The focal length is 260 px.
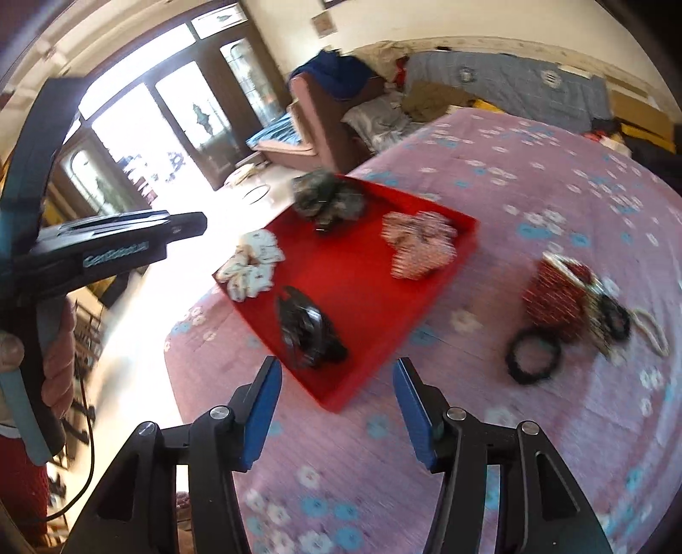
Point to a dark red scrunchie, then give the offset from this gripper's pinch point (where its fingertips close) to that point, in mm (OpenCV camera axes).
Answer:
[554,298], offset (182, -33, 35)

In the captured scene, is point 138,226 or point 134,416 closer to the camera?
point 138,226

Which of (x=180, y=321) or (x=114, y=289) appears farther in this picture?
(x=114, y=289)

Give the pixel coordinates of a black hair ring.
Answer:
(533,354)

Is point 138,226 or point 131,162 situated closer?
point 138,226

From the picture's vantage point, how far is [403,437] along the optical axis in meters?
0.177

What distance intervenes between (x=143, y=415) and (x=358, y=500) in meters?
1.821

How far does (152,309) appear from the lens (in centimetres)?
188.3

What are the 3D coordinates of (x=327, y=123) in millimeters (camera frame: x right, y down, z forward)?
(-65, -1153, 1497)

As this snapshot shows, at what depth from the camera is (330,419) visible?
0.671ft

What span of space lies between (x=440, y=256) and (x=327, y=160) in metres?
1.831

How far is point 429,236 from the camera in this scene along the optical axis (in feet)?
0.801

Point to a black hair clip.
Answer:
(307, 330)

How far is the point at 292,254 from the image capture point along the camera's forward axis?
1.101ft

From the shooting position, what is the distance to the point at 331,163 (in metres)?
1.779

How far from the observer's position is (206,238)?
223.8cm

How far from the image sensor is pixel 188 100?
214.6 centimetres

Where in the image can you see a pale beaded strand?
(652,337)

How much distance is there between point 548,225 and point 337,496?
0.365m

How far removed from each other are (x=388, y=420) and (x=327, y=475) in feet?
0.219

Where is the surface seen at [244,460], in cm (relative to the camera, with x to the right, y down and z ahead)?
(-2.7, 4.8, 6.2)
